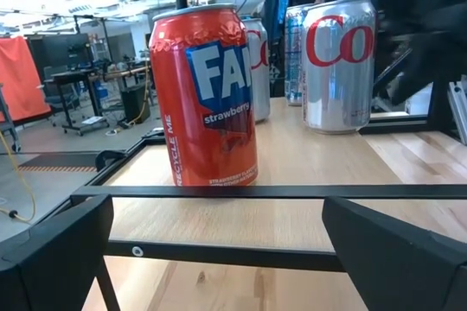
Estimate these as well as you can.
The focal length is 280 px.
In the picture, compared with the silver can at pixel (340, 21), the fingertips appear lower.
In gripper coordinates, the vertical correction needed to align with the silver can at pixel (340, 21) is 8.6 centimeters up.
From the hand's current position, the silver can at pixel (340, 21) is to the right.
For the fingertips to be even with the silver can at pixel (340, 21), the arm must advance 18.3 centimeters.
